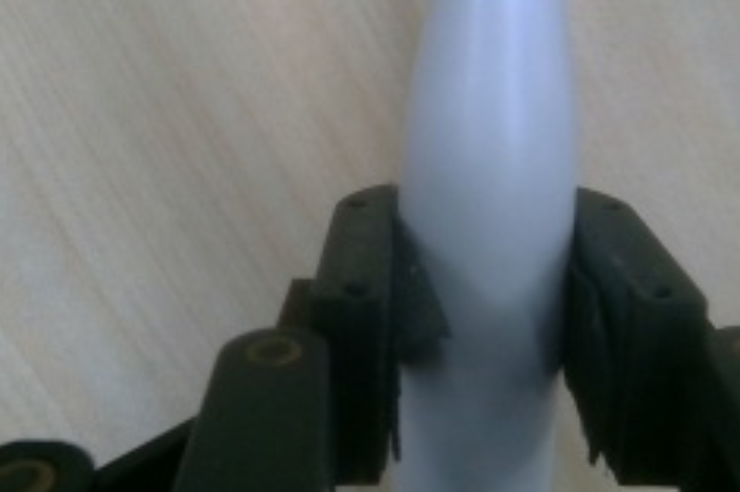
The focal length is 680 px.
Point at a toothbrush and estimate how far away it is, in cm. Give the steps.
Location: (490, 133)
Edges: (399, 193), (572, 195)
Apparent size = sqrt((572 - 399)^2 + (195 - 193)^2) = 173 px
Actual size: about 2.2 cm
Depth = focal length * actual size / apparent size = 680 * 2.2 / 173 = 8.6 cm
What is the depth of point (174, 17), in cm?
12.8
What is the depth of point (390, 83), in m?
0.13
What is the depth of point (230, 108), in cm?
13.1
